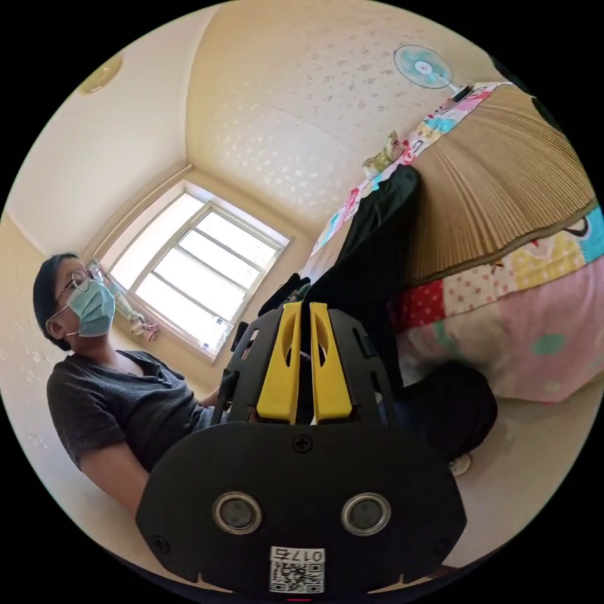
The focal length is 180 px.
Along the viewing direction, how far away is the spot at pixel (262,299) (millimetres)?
approximately 2057 millimetres
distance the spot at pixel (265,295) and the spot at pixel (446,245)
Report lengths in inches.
approximately 77.4 inches
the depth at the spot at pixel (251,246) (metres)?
approximately 2.368 metres
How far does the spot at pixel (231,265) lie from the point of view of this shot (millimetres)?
approximately 2211 millimetres
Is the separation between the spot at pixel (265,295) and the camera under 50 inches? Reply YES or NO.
NO
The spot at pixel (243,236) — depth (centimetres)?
approximately 236.6 centimetres
